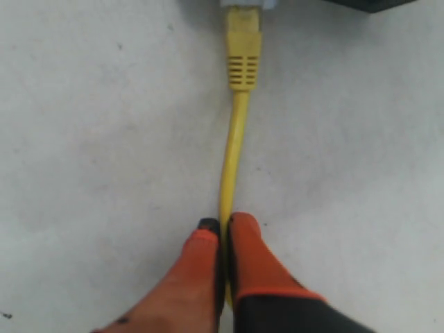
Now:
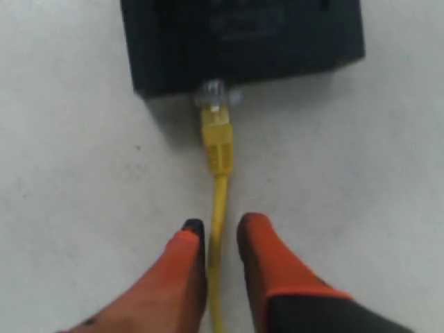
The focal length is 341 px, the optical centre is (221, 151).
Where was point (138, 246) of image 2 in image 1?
[98, 159]
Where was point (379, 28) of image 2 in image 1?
out of view
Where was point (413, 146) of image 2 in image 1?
[405, 121]
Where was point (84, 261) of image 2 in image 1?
[30, 161]
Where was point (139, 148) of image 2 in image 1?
[121, 46]
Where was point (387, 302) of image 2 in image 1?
[337, 266]
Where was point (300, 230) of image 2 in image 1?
[275, 180]
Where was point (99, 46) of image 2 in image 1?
out of view
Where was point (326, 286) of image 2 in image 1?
on the gripper
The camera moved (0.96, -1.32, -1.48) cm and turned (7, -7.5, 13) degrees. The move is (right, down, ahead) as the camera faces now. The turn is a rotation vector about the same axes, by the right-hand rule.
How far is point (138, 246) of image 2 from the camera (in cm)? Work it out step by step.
Match in image 1: (98, 159)
Lens distortion: small
With the camera's turn undone = (98, 159) rotated by (-7, 7.5, -13) degrees = (154, 222)
Disparity in y = 222 - 246 = -24 px
Pixels from centre = 222 - 151 = 71 px
Depth = (focal length * move down - pixels from centre * move ahead) / disparity = (341 * (-1.32) - 71 * (-1.48)) / (-24) = (-450.12 - (-105.08)) / (-24) = -345.04 / (-24) = 14.4 cm
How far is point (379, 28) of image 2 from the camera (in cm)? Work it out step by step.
Match in image 1: out of view, so can't triangulate
Depth: about 15.1 cm
